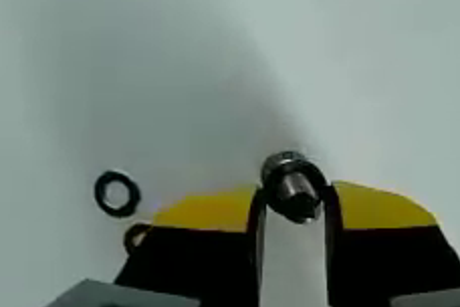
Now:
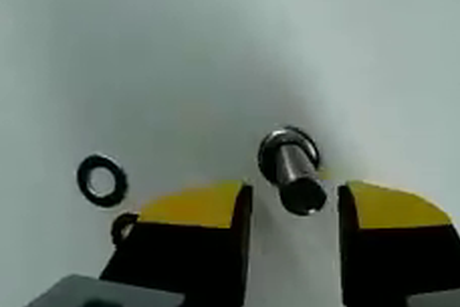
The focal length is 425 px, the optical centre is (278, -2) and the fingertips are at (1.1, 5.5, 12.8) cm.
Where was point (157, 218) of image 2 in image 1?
[174, 222]
